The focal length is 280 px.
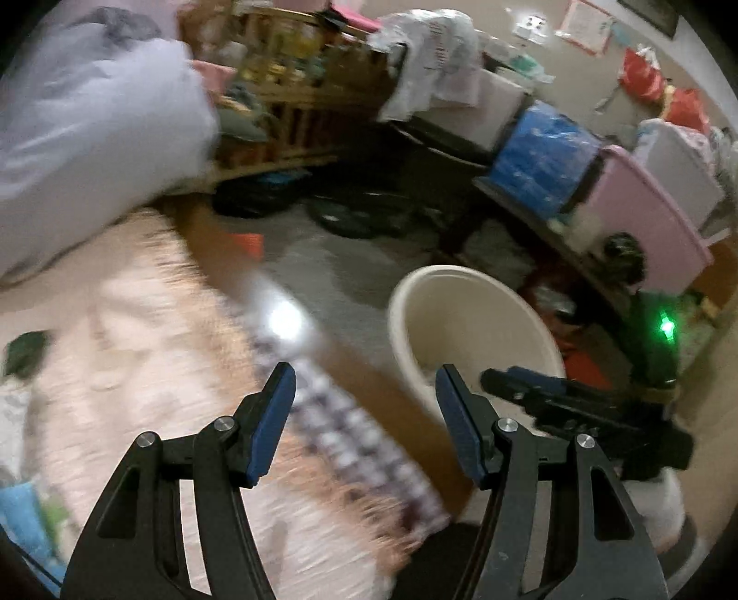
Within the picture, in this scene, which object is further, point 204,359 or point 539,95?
point 539,95

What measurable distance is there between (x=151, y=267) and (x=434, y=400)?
0.305 meters

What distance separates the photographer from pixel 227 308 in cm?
22.8

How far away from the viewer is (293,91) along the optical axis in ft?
2.502

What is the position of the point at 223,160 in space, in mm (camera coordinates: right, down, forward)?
(-487, -480, 803)

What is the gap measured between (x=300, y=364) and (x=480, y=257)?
37.43 inches

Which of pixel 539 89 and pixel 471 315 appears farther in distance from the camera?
pixel 539 89

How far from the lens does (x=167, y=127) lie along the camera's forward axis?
202mm

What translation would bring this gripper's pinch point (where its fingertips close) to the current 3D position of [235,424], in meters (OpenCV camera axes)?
(-0.039, 0.003, -0.056)

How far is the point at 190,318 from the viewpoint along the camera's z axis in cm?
21.2

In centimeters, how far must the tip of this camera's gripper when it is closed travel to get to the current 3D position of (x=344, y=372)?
11.6

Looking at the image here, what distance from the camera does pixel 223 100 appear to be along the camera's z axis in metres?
0.344

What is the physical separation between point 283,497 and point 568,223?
103.8 centimetres

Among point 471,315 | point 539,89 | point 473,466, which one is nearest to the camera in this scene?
point 473,466

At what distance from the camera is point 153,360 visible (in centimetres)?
18.5

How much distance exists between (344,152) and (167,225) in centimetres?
109.6

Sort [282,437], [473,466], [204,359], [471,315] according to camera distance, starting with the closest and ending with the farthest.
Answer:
[473,466], [282,437], [204,359], [471,315]

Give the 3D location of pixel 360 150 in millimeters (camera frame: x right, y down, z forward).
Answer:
(-23, -724, 1239)

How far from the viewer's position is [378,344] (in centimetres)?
84.2

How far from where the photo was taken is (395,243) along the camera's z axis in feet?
4.029

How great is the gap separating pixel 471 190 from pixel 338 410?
99.3 cm

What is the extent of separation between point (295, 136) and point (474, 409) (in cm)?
112.1

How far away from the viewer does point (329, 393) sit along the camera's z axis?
0.675ft

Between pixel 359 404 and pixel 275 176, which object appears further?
pixel 275 176

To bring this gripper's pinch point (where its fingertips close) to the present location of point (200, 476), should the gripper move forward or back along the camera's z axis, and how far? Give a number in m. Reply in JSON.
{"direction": "back", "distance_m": 0.078}

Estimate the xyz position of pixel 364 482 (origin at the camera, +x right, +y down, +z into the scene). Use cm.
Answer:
(0.0, 12.7, 17.1)

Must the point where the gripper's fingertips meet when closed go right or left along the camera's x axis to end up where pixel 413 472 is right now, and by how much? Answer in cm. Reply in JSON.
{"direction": "right", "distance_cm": 3.7}
